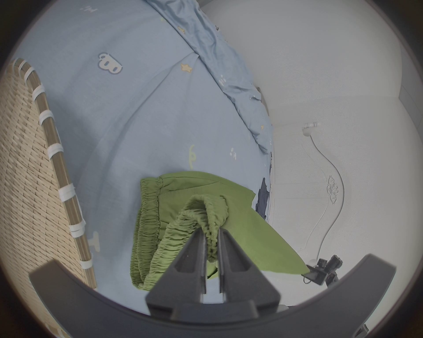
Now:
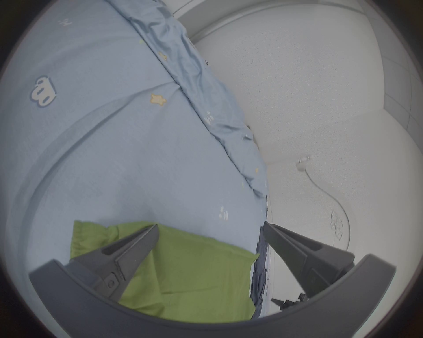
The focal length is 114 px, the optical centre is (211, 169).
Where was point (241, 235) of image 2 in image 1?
[246, 176]
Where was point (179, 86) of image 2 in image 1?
[198, 55]
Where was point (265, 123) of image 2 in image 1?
[275, 86]
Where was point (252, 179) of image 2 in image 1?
[257, 134]
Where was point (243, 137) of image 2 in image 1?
[251, 97]
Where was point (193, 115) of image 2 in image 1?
[210, 79]
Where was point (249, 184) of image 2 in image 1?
[254, 139]
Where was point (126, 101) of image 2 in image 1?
[168, 70]
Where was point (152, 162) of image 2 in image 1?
[190, 110]
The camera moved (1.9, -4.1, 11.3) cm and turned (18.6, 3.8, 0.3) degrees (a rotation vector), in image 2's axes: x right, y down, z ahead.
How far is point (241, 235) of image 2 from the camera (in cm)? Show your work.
In image 1: (246, 176)
Lens distortion: too large to triangulate
Depth ~ 35.5 cm
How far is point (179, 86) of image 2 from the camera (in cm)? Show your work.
In image 1: (198, 55)
Lens distortion: too large to triangulate
Depth ~ 26.4 cm
